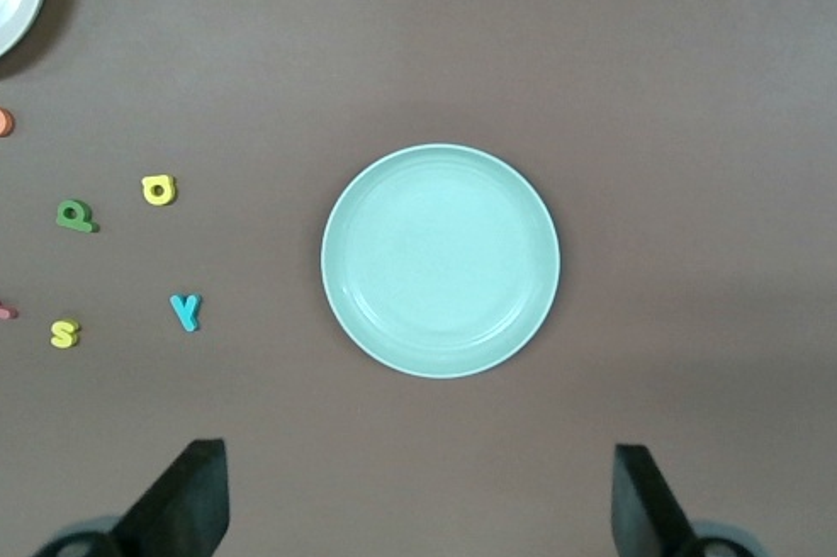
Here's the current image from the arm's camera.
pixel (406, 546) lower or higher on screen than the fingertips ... lower
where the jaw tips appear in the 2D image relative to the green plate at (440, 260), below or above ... below
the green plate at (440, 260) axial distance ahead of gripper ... 41 cm
